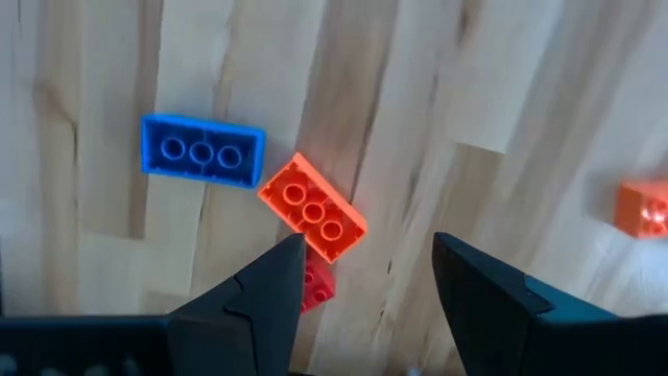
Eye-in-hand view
**Question:** Once the picture is given a quarter turn to the right, is the blue block near (195, 149) positioned higher or lower than the orange block near (297, 193)?
**Answer:** higher

**Question:** If the aim is to nudge the blue block near (195, 149) so it ends up further from the red block near (318, 277), should the gripper contact the blue block near (195, 149) on its right or left side from the camera's perspective?
**Answer:** right

